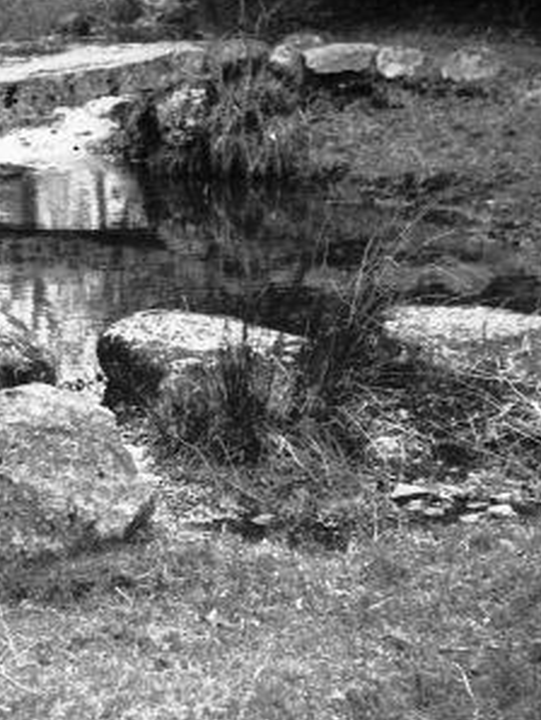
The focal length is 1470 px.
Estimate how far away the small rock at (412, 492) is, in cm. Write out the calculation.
Opposite edges: (388, 496), (431, 487)
Real span ~ 17.1 cm
Span in the image = sqrt((431 - 388)**2 + (496 - 487)**2) = 44 px
Distance = focal length * real span / span in the image = 1470 * 17.1 / 44 = 571.3 cm
